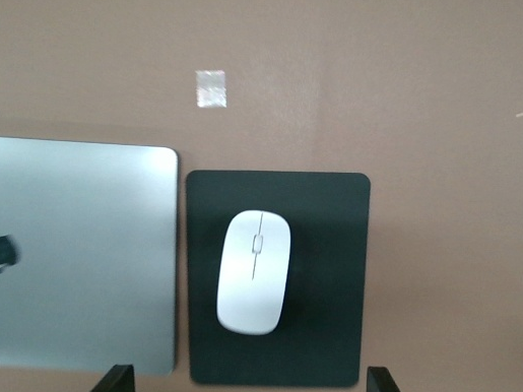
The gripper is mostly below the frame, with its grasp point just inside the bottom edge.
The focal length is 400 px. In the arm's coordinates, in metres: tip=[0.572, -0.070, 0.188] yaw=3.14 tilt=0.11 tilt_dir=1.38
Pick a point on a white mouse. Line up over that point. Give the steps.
White mouse: at (254, 268)
Spot straight below the gripper: (269, 255)
Gap right in the picture ~ -0.013 m
Gap up in the picture ~ -0.011 m
Picture right, in the arm's axes = (cos(yaw), sin(yaw)) = (cos(3.14), sin(3.14)) = (-1.000, 0.002)
Picture up, in the arm's axes = (-sin(yaw), cos(yaw)) = (-0.002, -1.000)
Move = gap right * picture right + gap up * picture up = -0.013 * (-1.000, 0.002) + (-0.011) * (-0.002, -1.000) = (0.013, 0.011) m
New position = tip + move = (0.572, -0.070) + (0.013, 0.011) = (0.585, -0.059) m
Length of the move = sqrt(0.013**2 + 0.011**2) = 0.017 m
Already lined up (within 0.02 m)? 0.017 < 0.02, so yes
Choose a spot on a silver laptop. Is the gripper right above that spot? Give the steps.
Silver laptop: at (62, 226)
Spot straight below the gripper: (269, 255)
Gap right in the picture ~ -0.181 m
Gap up in the picture ~ 0.031 m
Picture right, in the arm's axes = (cos(yaw), sin(yaw)) = (cos(3.14), sin(3.14)) = (-1.000, 0.002)
Picture up, in the arm's axes = (-sin(yaw), cos(yaw)) = (-0.002, -1.000)
Move = gap right * picture right + gap up * picture up = -0.181 * (-1.000, 0.002) + 0.031 * (-0.002, -1.000) = (0.181, -0.031) m
New position = tip + move = (0.572, -0.070) + (0.181, -0.031) = (0.753, -0.101) m
Length of the move = sqrt(0.181**2 + (-0.031)**2) = 0.184 m
Lined up (within 0.02 m)? 0.184 >= 0.02, so no
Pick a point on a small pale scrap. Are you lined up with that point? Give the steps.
Small pale scrap: at (210, 80)
Spot straight below the gripper: (269, 255)
Gap right in the picture ~ -0.046 m
Gap up in the picture ~ 0.152 m
Picture right, in the arm's axes = (cos(yaw), sin(yaw)) = (cos(3.14), sin(3.14)) = (-1.000, 0.002)
Picture up, in the arm's axes = (-sin(yaw), cos(yaw)) = (-0.002, -1.000)
Move = gap right * picture right + gap up * picture up = -0.046 * (-1.000, 0.002) + 0.152 * (-0.002, -1.000) = (0.046, -0.152) m
New position = tip + move = (0.572, -0.070) + (0.046, -0.152) = (0.618, -0.222) m
Length of the move = sqrt(0.046**2 + (-0.152)**2) = 0.159 m
Lined up (within 0.02 m)? 0.159 >= 0.02, so no
